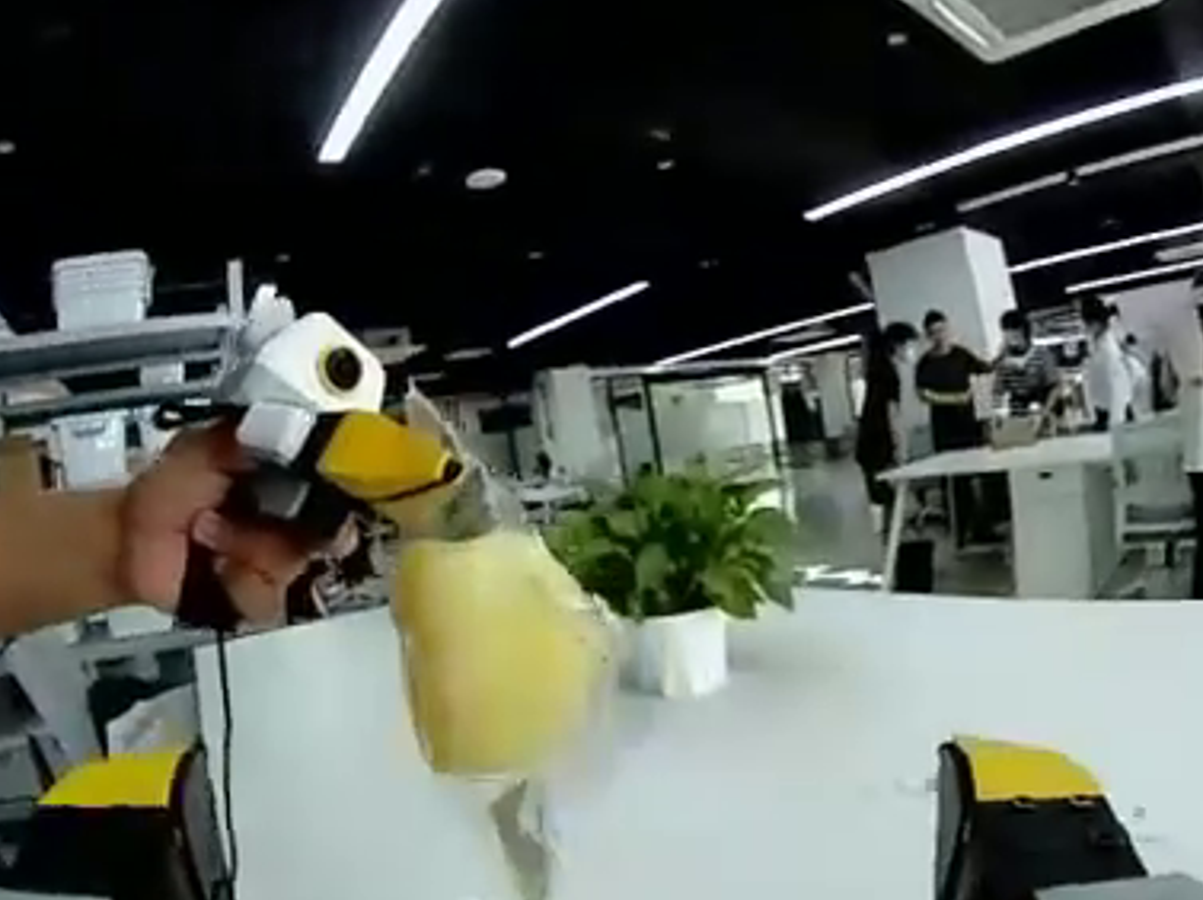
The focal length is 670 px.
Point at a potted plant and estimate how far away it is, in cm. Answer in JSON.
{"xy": [684, 550], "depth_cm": 86.7}
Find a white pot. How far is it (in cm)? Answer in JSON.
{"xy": [678, 662], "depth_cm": 89.6}
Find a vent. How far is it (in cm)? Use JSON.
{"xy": [1003, 11], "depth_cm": 162.0}
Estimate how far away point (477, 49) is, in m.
2.47
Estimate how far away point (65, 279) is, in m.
2.01
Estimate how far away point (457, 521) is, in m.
0.21
